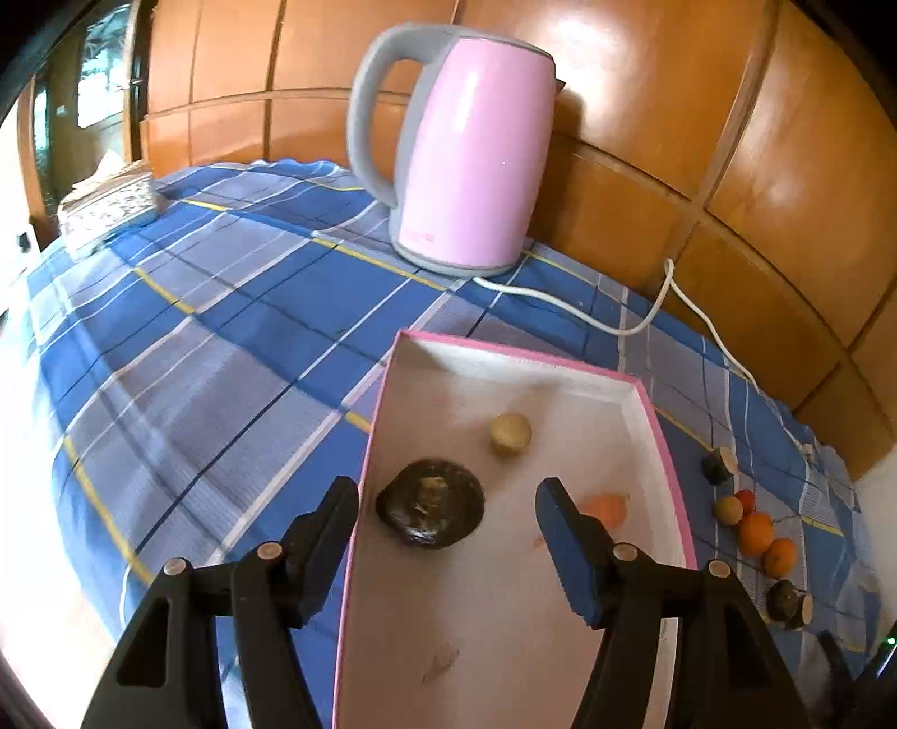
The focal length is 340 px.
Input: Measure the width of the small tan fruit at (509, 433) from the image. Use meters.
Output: To fit around the small tan fruit at (509, 433), the fingers should spread 0.025 metres.
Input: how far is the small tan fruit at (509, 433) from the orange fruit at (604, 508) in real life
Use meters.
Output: distance from the orange fruit at (604, 508) to the small tan fruit at (509, 433) is roughly 0.073 metres
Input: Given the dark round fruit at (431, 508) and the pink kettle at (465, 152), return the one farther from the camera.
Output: Ranking the dark round fruit at (431, 508) and the pink kettle at (465, 152) by depth, the farther comes out as the pink kettle.
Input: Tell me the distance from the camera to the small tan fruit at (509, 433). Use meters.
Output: The distance between the camera and the small tan fruit at (509, 433) comes out to 0.195 metres.
